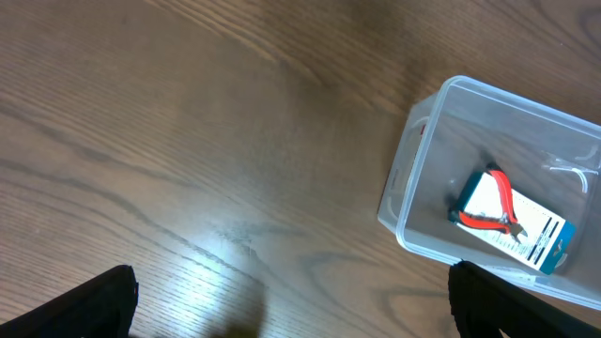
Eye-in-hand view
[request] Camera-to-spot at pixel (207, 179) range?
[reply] Close to 375 millimeters.
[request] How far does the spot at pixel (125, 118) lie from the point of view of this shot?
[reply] About 363 millimeters.
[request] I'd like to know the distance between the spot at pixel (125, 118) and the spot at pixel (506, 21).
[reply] It comes to 514 millimeters.
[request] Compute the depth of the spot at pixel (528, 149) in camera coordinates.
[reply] It's about 418 millimeters away.
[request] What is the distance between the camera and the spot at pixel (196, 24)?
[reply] Roughly 370 millimeters from the viewpoint.
